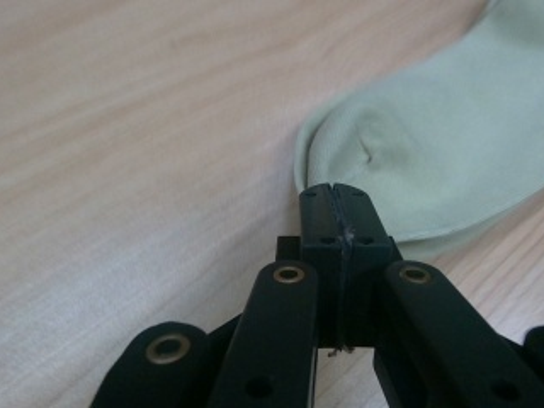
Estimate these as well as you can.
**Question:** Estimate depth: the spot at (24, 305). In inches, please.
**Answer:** 4.9 in

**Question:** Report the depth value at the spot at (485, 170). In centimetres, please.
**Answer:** 13.7 cm

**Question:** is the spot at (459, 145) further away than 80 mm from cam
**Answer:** yes

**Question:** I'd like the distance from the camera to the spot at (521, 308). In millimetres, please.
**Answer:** 123 mm

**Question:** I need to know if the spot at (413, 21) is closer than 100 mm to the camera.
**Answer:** no

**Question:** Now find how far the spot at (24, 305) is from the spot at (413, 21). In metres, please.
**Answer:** 0.208 m

